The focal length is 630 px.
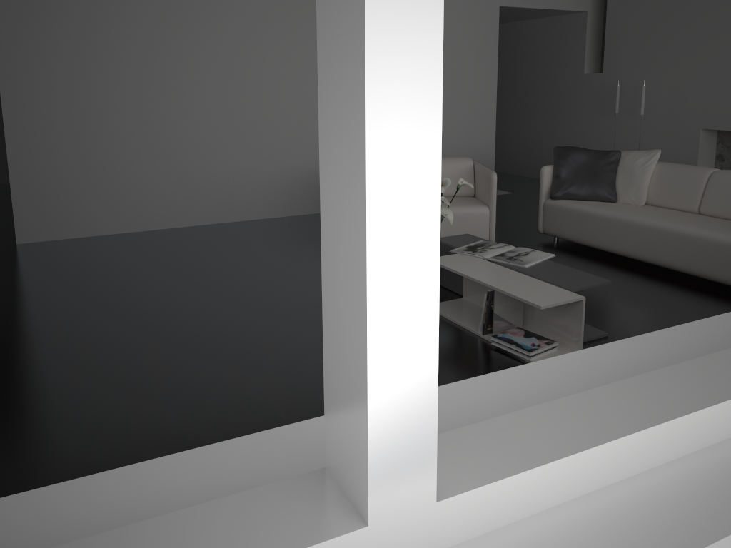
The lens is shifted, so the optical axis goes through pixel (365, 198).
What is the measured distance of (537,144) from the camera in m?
9.07

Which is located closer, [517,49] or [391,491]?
[391,491]

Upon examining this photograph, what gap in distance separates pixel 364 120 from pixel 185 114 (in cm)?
576

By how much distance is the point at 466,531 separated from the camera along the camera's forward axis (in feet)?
2.25

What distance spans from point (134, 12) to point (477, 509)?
5.80 metres

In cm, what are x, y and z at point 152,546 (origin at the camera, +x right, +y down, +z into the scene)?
(-20, 33, 60)

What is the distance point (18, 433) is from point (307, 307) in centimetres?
176

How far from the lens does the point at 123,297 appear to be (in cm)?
411

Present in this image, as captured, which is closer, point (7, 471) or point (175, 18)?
point (7, 471)

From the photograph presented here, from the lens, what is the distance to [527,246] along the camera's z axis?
534cm

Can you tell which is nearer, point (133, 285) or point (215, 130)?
point (133, 285)

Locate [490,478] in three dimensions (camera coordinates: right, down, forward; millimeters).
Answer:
(140, 312, 700)

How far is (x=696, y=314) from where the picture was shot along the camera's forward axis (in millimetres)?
3753

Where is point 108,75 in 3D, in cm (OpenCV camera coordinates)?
(-231, -111, 565)

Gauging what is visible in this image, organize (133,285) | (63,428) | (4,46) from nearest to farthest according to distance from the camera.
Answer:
(63,428) → (133,285) → (4,46)

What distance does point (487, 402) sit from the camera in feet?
3.23

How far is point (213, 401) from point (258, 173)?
12.6 ft

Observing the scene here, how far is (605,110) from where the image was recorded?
7894 millimetres

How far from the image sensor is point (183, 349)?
3.29 meters

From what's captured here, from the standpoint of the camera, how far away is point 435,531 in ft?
2.19

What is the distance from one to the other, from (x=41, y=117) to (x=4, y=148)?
13.4ft

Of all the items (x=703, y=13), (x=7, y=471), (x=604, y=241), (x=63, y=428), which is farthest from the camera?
(x=703, y=13)

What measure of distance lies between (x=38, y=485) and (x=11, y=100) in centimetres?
411
